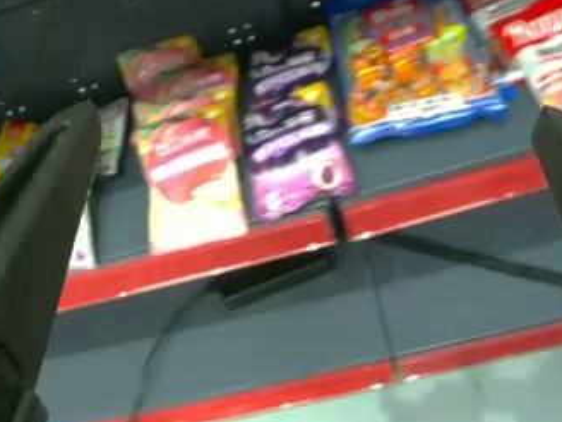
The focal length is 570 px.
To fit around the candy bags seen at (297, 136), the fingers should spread 118 millimeters.
